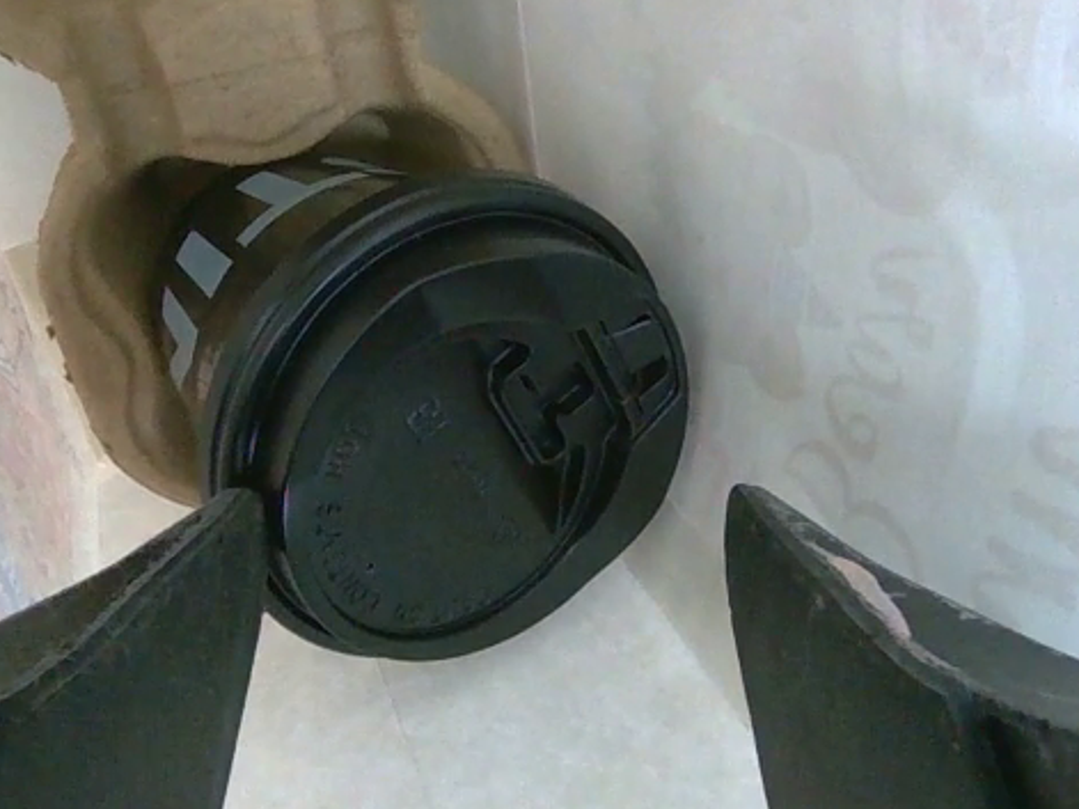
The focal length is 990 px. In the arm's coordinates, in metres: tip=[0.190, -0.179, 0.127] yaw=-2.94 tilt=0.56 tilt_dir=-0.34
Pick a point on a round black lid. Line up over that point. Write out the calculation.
Round black lid: pixel (445, 406)
Going straight down, the gripper lands at: (634, 328)
Gap right in the image ~ -0.024 m
Gap up in the image ~ -0.006 m
Image right, in the arm's axes = (cos(yaw), sin(yaw)) = (cos(-2.94), sin(-2.94)) = (-0.980, -0.200)
Image up, in the arm's axes = (-sin(yaw), cos(yaw)) = (0.200, -0.980)
Move = gap right * image right + gap up * image up = -0.024 * (-0.980, -0.200) + (-0.006) * (0.200, -0.980) = (0.022, 0.011) m
New position = tip + move = (0.190, -0.179) + (0.022, 0.011) = (0.212, -0.168) m
Length of the move = sqrt(0.022**2 + 0.011**2) = 0.025 m
Lined up before moving (within 0.02 m)? 0.025 >= 0.02, so no
